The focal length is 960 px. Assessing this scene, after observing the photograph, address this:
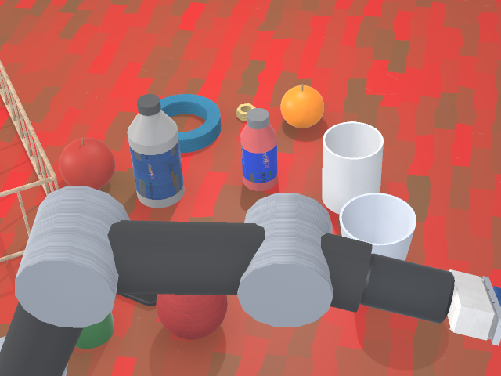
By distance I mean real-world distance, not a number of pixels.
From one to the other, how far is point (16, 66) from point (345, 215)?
0.702 meters

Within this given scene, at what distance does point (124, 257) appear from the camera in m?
0.788

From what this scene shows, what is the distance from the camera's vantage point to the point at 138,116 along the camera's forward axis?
124.9 cm

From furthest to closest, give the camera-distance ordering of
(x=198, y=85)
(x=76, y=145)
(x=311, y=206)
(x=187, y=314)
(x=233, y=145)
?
(x=198, y=85) → (x=233, y=145) → (x=76, y=145) → (x=187, y=314) → (x=311, y=206)

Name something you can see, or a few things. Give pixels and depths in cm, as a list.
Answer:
- bottle (155, 154): 125.6 cm

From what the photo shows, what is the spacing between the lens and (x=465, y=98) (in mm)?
1479

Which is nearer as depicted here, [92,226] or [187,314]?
[92,226]

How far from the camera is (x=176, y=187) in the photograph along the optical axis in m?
1.310

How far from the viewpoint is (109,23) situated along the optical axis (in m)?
1.684

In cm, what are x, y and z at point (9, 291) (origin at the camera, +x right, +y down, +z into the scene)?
(-30.4, 13.0, 121.2)

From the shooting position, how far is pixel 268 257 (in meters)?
0.802

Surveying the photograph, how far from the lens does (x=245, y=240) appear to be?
81.7 centimetres

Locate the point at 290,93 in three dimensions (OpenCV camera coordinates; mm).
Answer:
(58, -138, 1412)

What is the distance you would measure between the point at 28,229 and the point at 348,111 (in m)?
0.520

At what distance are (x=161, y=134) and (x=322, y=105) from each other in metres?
0.283

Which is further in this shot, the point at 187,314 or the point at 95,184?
the point at 95,184

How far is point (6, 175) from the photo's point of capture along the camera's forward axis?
1384mm

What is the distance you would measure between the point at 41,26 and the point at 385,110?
635mm
